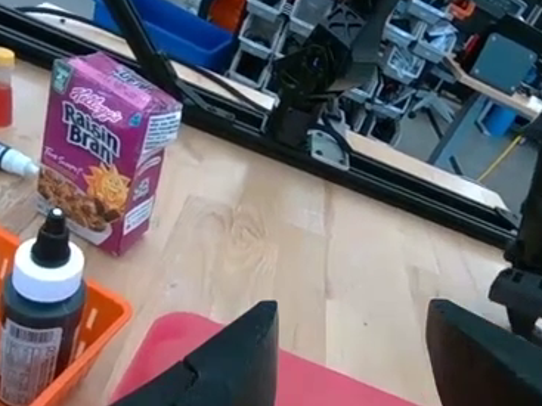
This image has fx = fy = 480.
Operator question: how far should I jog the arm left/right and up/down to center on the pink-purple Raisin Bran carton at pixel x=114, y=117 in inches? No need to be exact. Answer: The offset is 5 inches left and 1 inch up.
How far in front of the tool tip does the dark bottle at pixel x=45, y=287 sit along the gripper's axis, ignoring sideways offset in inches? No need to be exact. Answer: Approx. 3 inches.
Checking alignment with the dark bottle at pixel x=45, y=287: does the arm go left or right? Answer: Easy: left.
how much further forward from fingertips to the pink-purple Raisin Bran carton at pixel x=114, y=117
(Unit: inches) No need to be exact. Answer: 8 inches more.
